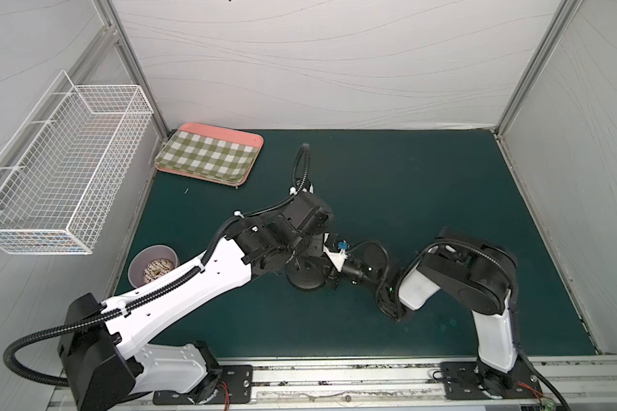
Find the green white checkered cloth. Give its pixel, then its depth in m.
(197, 155), 1.162 m
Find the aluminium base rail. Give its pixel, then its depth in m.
(276, 384), 0.767 m
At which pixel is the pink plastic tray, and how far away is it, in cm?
(209, 131), 123.2 cm
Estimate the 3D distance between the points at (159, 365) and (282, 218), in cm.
27.7
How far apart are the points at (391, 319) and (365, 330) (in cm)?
13.3
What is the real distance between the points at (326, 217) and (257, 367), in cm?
43.4
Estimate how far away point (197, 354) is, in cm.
65.7
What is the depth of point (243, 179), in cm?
109.7
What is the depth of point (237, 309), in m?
0.838
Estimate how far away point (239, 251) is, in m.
0.504
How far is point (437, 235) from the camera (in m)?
0.598
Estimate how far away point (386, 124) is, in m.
1.251
